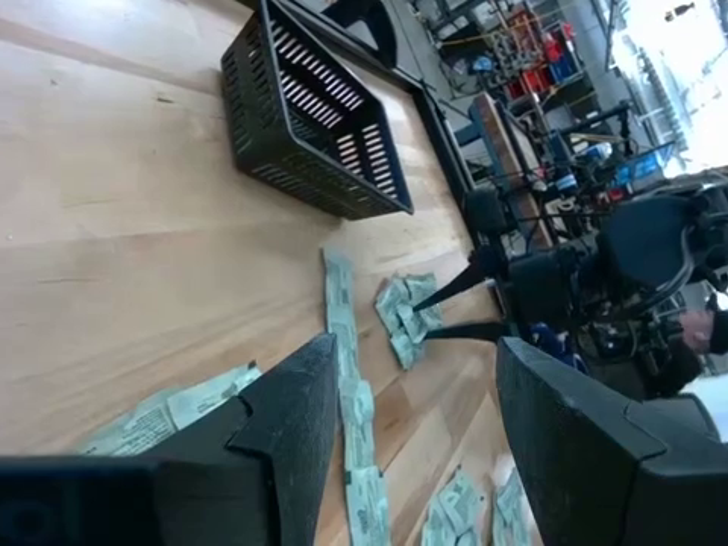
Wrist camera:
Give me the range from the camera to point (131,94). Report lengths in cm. 25 cm
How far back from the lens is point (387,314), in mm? 404 mm
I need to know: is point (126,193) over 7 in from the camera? yep
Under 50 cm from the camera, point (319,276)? yep
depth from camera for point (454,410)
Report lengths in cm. 45 cm
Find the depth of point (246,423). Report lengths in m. 0.07 m
